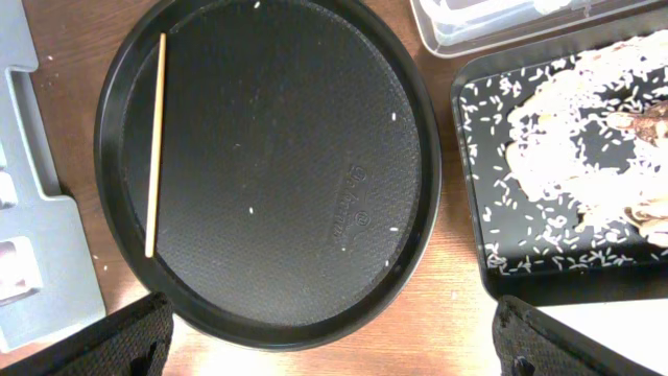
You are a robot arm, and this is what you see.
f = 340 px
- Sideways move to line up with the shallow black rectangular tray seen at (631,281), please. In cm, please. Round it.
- Right 22 centimeters
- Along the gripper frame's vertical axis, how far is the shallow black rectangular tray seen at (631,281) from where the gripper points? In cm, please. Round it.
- Down 9 centimeters
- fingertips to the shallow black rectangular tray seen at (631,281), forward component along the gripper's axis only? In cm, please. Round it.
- Around 13 centimeters
